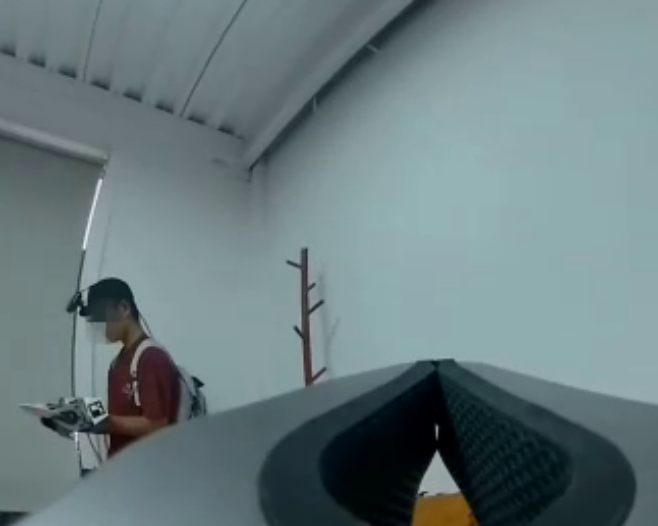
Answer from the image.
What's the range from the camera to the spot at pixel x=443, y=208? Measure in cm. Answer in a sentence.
Measured from the camera, the spot at pixel x=443, y=208 is 105.3 cm away.
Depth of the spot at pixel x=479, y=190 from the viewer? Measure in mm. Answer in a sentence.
From where the picture was taken, the spot at pixel x=479, y=190 is about 931 mm away.
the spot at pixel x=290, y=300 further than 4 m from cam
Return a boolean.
False
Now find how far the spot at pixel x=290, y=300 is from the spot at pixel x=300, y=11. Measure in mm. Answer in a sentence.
The straight-line distance between the spot at pixel x=300, y=11 and the spot at pixel x=290, y=300 is 1665 mm.
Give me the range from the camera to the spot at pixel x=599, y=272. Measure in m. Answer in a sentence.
Along the camera's viewing axis, the spot at pixel x=599, y=272 is 0.603 m out.
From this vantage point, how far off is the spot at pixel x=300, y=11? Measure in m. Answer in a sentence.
In this image, the depth of the spot at pixel x=300, y=11 is roughly 1.448 m.
